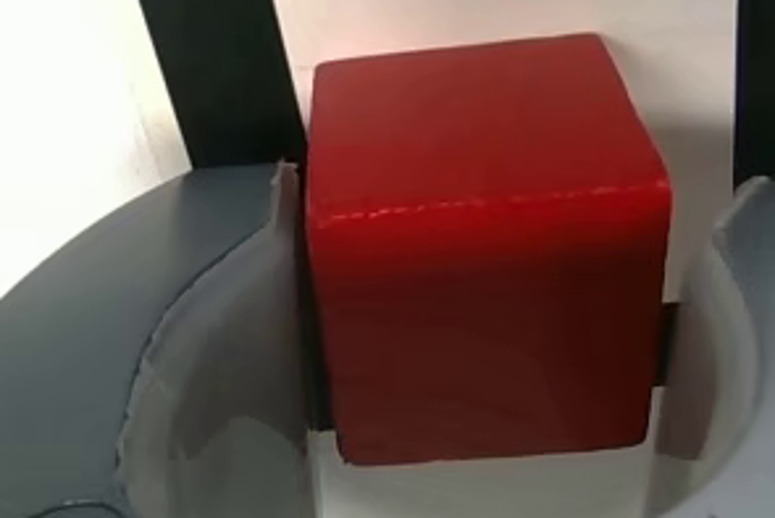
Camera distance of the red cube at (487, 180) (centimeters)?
Roughly 11.2 cm.
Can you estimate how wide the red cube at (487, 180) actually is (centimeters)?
Looks like 3.8 cm.
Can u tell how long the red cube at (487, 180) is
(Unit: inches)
It measures roughly 2.1 in.
